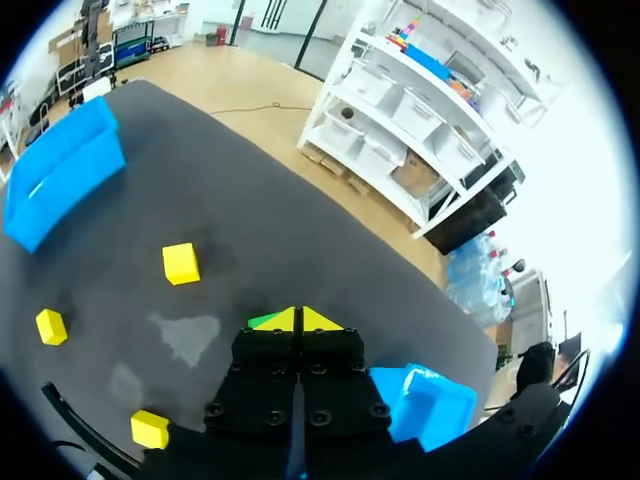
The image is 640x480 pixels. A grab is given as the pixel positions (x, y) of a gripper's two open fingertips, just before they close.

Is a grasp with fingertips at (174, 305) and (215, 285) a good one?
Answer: No

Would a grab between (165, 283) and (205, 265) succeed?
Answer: Yes

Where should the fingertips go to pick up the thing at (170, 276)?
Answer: [[159, 272], [207, 263]]

